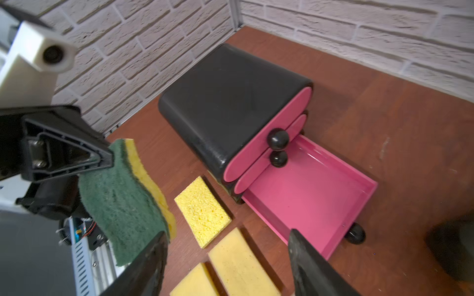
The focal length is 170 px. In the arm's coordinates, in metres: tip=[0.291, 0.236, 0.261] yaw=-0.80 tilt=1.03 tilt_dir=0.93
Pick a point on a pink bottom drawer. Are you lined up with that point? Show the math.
Pink bottom drawer: pixel (307, 189)
Spot straight below the gripper: (262, 250)
Offset right in the image ≈ 0.098 m
Offset up in the image ≈ 0.098 m
Image right, in the arm's axes = (cos(yaw), sin(yaw)) = (cos(-0.80), sin(-0.80)) = (0.697, -0.717)
Image up, in the arm's axes = (-sin(yaw), cos(yaw)) = (0.717, 0.697)
Move = offset right × image right + offset up × image up = 0.098 × (0.697, -0.717) + 0.098 × (0.717, 0.697) = (0.139, -0.002) m
Goal = tip + move = (0.291, 0.236) + (0.139, -0.002) = (0.430, 0.234) m
Length of the move = √(0.139² + (-0.002)²) = 0.139 m
Lined up (within 0.02 m)? 0.139 ≥ 0.02, so no
